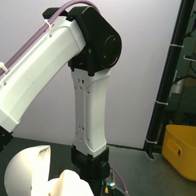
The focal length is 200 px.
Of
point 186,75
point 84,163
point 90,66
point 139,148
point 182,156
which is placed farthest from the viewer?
point 139,148

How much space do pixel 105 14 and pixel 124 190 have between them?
1.876ft

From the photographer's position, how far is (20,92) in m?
0.250

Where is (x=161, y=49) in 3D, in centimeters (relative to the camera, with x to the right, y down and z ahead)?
(22.3, -17.3, 76.2)

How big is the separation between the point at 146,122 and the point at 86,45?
575mm

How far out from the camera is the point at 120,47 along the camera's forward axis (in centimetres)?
37.1

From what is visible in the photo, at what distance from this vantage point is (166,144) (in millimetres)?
788

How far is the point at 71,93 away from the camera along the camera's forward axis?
2.519 feet

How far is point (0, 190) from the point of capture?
46.5 centimetres

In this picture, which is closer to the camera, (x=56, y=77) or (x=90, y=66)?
(x=90, y=66)

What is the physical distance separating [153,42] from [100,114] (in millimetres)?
450

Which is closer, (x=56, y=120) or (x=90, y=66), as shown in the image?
(x=90, y=66)

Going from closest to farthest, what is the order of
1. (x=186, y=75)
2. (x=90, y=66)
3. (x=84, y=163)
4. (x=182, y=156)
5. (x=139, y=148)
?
(x=90, y=66) < (x=84, y=163) < (x=182, y=156) < (x=186, y=75) < (x=139, y=148)

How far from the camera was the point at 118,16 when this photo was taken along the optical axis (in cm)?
72.3

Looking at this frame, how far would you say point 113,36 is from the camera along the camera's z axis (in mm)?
348

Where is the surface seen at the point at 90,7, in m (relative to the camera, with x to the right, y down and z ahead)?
(-0.012, -0.129, 0.289)

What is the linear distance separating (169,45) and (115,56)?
461 mm

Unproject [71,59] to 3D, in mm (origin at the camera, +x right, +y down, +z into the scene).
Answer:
(-49, -71, 371)

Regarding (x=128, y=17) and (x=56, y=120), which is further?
(x=56, y=120)

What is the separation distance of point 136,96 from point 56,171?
41.0 cm

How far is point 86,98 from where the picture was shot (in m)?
0.386

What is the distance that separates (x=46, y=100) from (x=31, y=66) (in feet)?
1.731

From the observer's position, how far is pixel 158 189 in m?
0.613
